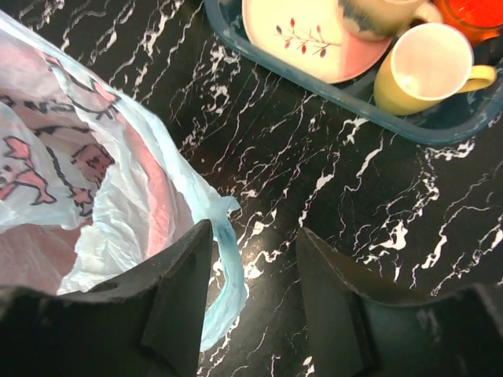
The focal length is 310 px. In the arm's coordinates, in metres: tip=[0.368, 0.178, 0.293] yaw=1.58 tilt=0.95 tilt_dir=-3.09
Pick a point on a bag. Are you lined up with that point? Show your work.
Bag: pixel (126, 195)
Spot straight below the gripper: (264, 222)
Error right in the picture ≈ -0.092 m
Error up in the picture ≈ 0.023 m
Picture right, in the arm's axes = (cos(yaw), sin(yaw)) = (cos(1.58), sin(1.58)) = (-0.009, 1.000)
Picture up, in the arm's axes = (-sin(yaw), cos(yaw)) = (-1.000, -0.009)
Move = error right * picture right + error up * picture up = -0.092 * (-0.009, 1.000) + 0.023 * (-1.000, -0.009) = (-0.022, -0.092) m
New position = tip + move = (0.368, 0.178) + (-0.022, -0.092) = (0.346, 0.086) m
Length of the move = sqrt((-0.022)^2 + (-0.092)^2) = 0.095 m
Lined up (within 0.02 m)? 0.095 >= 0.02, so no
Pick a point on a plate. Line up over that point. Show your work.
Plate: pixel (301, 31)
Spot straight below the gripper: (264, 222)
Error right in the picture ≈ 0.051 m
Error up in the picture ≈ 0.258 m
Picture right, in the arm's axes = (cos(yaw), sin(yaw)) = (cos(1.58), sin(1.58)) = (-0.009, 1.000)
Picture up, in the arm's axes = (-sin(yaw), cos(yaw)) = (-1.000, -0.009)
Move = error right * picture right + error up * picture up = 0.051 * (-0.009, 1.000) + 0.258 * (-1.000, -0.009) = (-0.258, 0.049) m
New position = tip + move = (0.368, 0.178) + (-0.258, 0.049) = (0.110, 0.227) m
Length of the move = sqrt((-0.258)^2 + 0.049^2) = 0.263 m
Already lined up (within 0.02 m)? 0.263 >= 0.02, so no
